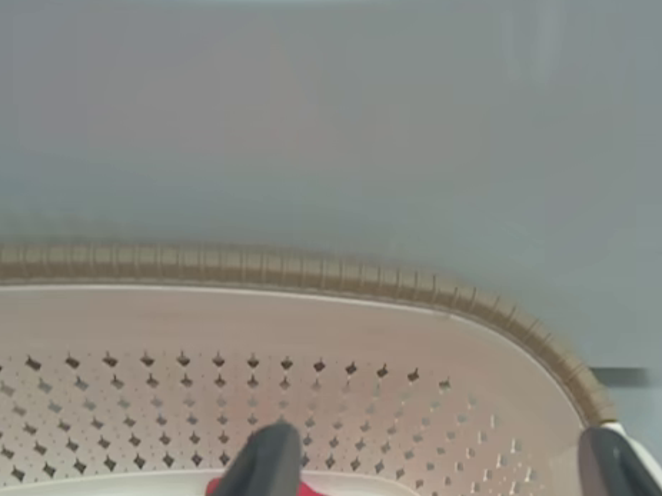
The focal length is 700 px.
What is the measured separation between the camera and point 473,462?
25.2 centimetres

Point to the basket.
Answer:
(110, 259)

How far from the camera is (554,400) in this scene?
0.211m

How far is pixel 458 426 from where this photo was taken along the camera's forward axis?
0.835ft

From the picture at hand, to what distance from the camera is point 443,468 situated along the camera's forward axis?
0.267 metres
